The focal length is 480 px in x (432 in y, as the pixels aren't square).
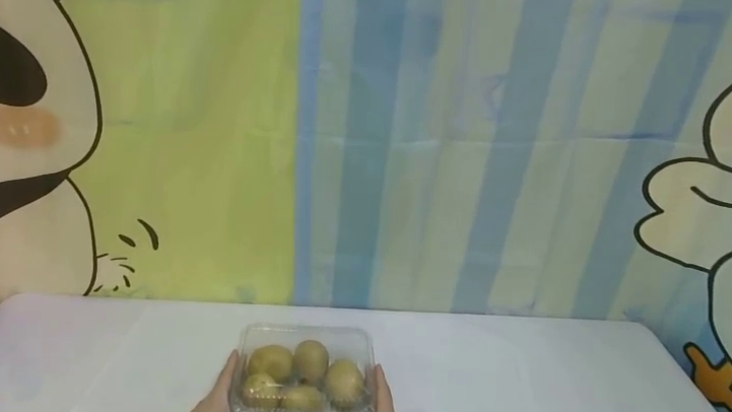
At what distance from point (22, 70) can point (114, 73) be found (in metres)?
0.12

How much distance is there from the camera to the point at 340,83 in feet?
1.79

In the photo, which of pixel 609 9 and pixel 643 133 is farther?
pixel 643 133

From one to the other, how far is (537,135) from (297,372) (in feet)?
1.47

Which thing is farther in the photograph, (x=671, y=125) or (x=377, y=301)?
(x=377, y=301)

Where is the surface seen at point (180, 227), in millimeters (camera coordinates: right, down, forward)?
(-265, 36, 663)

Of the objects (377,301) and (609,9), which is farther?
(377,301)

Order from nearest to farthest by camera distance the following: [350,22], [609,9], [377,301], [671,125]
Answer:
1. [350,22]
2. [609,9]
3. [671,125]
4. [377,301]

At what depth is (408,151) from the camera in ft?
2.00

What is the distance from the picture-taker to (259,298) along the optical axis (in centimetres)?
76.0

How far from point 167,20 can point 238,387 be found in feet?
1.56

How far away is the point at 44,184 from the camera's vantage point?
1.971ft

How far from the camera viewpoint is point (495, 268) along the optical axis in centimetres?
75.5

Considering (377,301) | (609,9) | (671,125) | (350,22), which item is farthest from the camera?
(377,301)

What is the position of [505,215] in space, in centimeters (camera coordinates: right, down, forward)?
(19.0, 1.3, 69.5)

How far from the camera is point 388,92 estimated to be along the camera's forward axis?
1.825 ft

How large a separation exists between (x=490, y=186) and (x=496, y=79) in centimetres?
16.5

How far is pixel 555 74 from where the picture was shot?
58.2cm

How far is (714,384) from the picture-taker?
74.5 centimetres

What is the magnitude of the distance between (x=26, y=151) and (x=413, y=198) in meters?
0.52

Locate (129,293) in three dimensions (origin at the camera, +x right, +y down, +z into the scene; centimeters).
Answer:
(-36.9, 15.3, 72.8)

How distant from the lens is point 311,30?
19.93 inches

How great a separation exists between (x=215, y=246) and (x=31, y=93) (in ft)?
1.09
